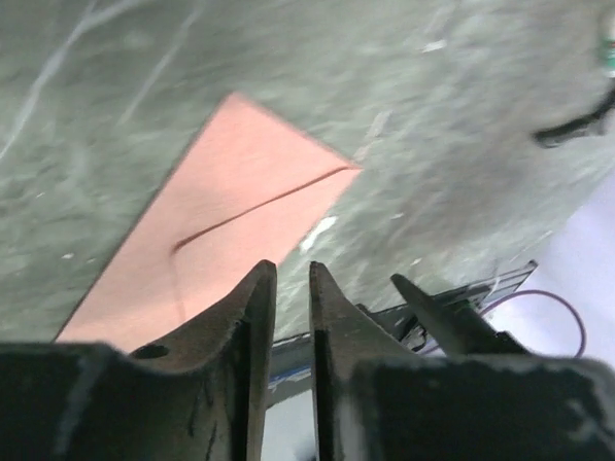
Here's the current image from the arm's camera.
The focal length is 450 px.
Query: Is the gap between the fingertips and the pinkish-brown envelope located at (254, 185) smaller than 11 centimetres? Format: JSON
Result: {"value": true}
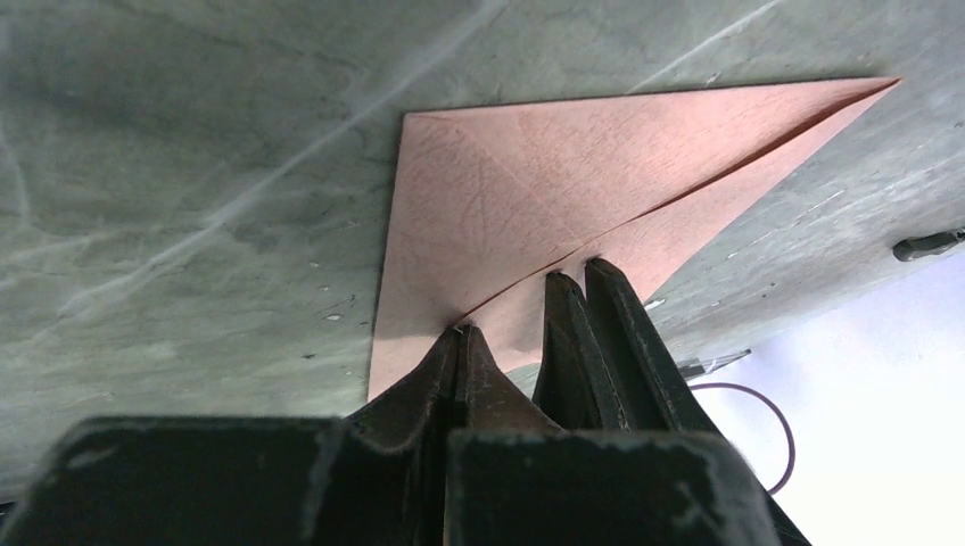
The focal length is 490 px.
Query: Is the gap between the fingertips and the pinkish-brown envelope located at (541, 187) smaller than 3 centimetres? Format: JSON
Result: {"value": false}
